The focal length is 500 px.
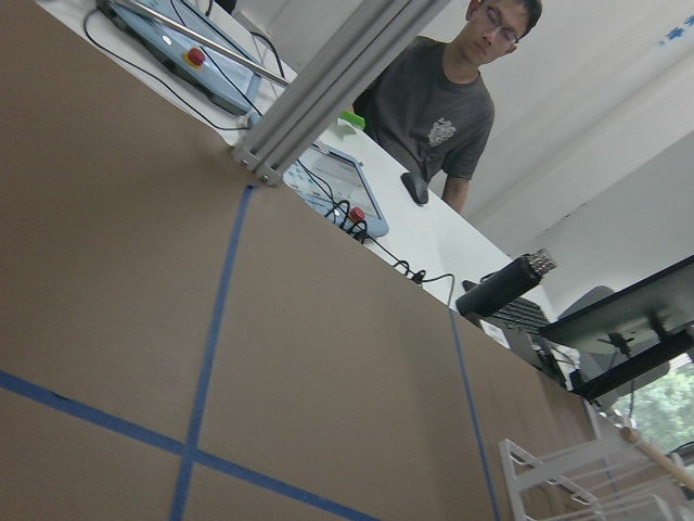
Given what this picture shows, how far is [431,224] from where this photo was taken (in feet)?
4.40

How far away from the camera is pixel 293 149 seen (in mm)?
621

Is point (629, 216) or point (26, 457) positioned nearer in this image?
point (26, 457)

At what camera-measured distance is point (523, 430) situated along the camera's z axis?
771mm

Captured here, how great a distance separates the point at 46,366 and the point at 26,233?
0.11 meters

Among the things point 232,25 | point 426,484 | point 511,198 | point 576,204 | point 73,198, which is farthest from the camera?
point 511,198

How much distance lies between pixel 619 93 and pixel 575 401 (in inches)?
70.31

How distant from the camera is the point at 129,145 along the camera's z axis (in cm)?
51.4

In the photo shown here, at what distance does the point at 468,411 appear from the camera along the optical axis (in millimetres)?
689

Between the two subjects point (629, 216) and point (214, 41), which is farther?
point (629, 216)

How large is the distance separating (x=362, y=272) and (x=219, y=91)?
0.43 meters

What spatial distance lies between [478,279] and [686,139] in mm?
1322

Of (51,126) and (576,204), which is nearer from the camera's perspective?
(51,126)

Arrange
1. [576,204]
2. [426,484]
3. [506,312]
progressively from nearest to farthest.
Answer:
[426,484] → [506,312] → [576,204]

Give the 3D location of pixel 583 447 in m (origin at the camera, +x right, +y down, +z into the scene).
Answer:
(0.280, 0.218, 0.596)

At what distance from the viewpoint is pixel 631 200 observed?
220.6 centimetres

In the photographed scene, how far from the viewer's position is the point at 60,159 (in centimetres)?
44.1

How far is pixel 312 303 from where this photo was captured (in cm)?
58.2

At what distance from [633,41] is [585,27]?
25.7cm

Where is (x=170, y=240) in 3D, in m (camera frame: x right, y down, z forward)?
(-0.168, -0.022, 0.479)

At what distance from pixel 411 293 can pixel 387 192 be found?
521 mm

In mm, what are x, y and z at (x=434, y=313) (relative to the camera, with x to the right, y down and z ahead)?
(137, 78, 795)

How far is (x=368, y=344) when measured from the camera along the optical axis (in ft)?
2.01
